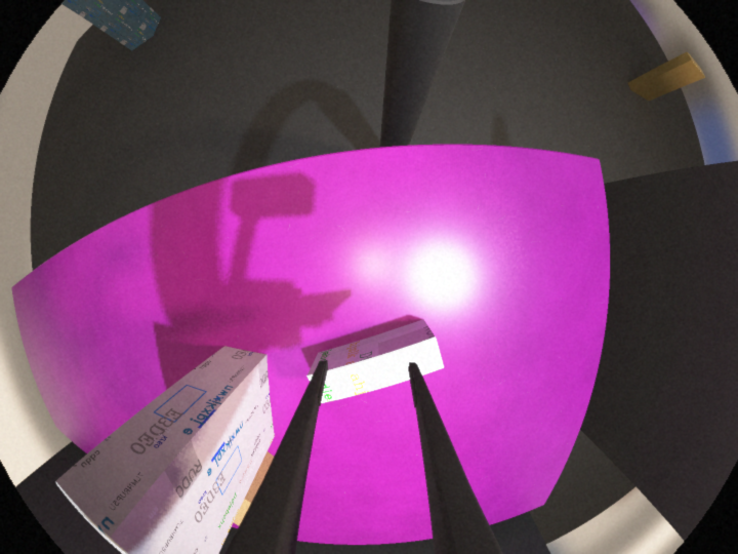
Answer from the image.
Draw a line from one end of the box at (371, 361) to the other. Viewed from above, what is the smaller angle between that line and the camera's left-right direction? ~19°
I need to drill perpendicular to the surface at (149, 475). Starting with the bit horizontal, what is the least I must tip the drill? ~0°
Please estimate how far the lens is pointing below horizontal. ~82°
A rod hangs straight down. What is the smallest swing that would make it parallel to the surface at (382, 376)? ~90°
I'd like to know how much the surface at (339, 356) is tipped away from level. ~90°
